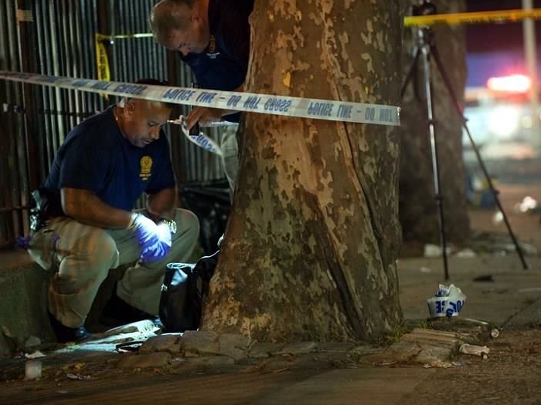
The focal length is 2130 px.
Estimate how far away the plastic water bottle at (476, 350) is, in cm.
989.8
